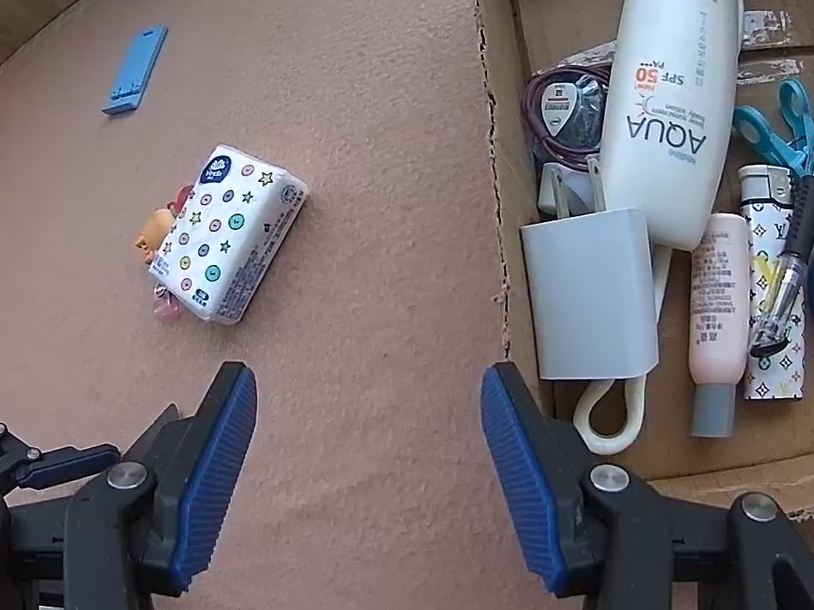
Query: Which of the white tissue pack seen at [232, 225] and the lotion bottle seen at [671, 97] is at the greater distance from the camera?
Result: Looks like the white tissue pack.
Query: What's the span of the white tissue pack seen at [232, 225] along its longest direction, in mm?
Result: I'd say 76 millimetres.
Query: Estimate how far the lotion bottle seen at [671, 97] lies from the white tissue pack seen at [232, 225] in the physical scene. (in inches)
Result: They're about 7.3 inches apart.
